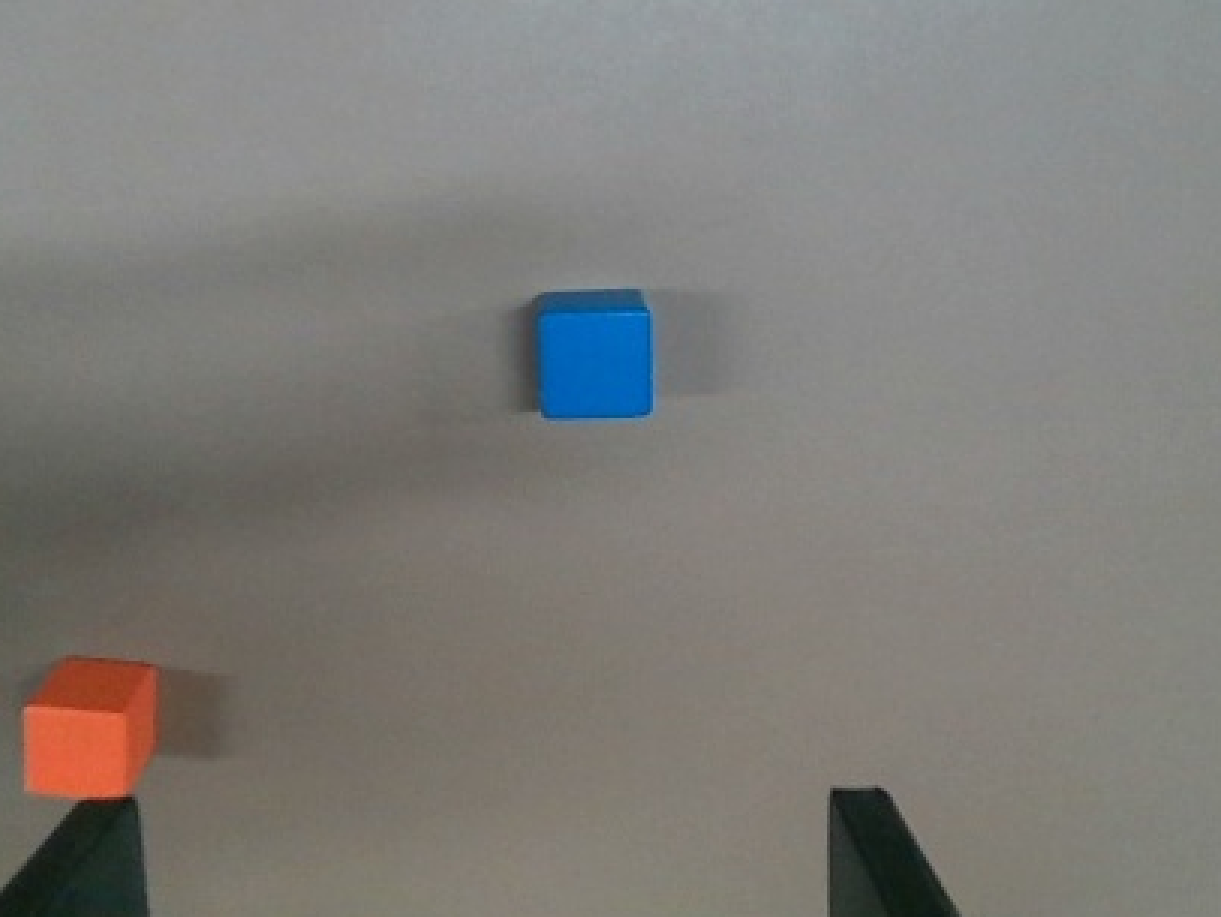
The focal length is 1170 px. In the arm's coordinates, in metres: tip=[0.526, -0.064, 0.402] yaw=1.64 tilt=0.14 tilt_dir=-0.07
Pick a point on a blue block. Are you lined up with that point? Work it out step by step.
Blue block: at (593, 335)
Spot straight below the gripper: (546, 311)
Offset right in the image: about 0.020 m
Offset up in the image: about -0.009 m
Image right, in the arm's axes = (cos(yaw), sin(yaw)) = (cos(1.64), sin(1.64)) = (-0.069, 0.998)
Image up, in the arm's axes = (-sin(yaw), cos(yaw)) = (-0.998, -0.069)
Move = offset right * image right + offset up * image up = 0.020 * (-0.069, 0.998) + (-0.009) * (-0.998, -0.069) = (0.008, 0.021) m
Goal = tip + move = (0.526, -0.064) + (0.008, 0.021) = (0.534, -0.043) m
Length of the move = sqrt(0.008^2 + 0.021^2) = 0.022 m
Lined up (within 0.02 m)? 0.022 >= 0.02, so no
